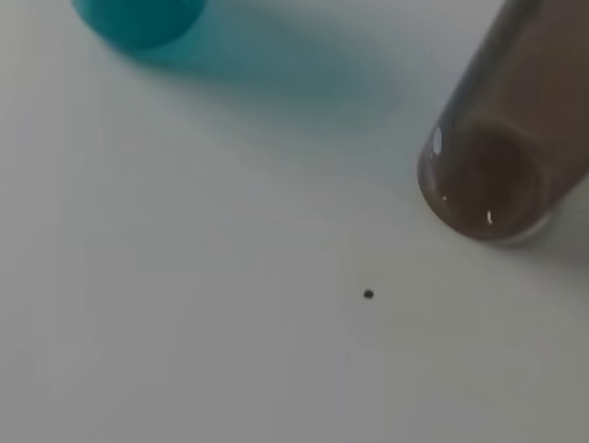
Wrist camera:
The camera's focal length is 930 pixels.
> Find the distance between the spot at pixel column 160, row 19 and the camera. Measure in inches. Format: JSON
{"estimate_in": 16.7}
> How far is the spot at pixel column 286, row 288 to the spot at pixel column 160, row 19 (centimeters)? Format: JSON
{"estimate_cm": 13.5}
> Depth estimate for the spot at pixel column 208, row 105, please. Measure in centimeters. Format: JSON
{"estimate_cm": 43.7}
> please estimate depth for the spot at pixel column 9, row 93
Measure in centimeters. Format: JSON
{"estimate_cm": 42.2}
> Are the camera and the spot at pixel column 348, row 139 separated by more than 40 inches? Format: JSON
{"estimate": false}
